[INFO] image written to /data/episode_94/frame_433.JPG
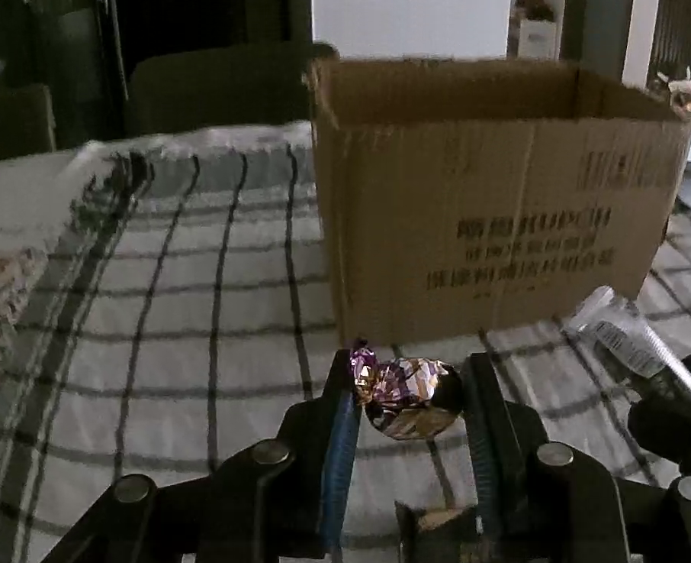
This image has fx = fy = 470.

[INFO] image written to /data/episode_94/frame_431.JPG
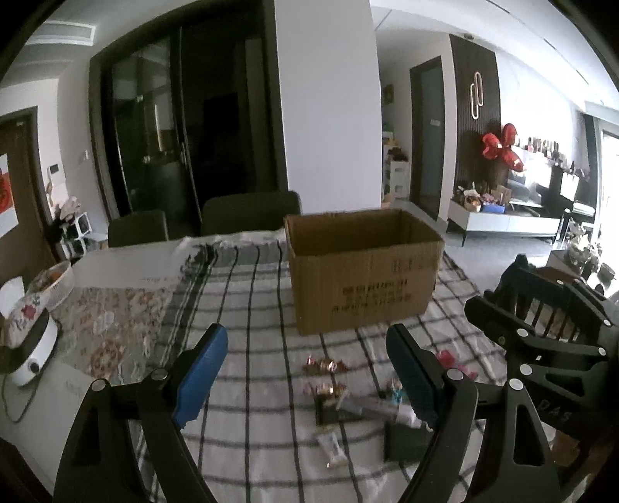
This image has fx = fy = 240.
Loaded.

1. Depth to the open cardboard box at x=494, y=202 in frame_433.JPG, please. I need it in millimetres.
approx. 239mm
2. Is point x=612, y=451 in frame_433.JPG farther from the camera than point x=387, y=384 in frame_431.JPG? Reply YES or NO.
NO
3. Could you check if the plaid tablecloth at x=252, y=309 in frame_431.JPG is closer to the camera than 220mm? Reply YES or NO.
NO
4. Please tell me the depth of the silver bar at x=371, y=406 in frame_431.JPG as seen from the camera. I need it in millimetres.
approx. 240mm
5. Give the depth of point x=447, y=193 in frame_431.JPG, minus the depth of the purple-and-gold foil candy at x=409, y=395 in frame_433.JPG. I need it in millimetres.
2180mm
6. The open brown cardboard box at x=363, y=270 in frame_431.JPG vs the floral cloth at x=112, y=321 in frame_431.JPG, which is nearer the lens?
the open brown cardboard box
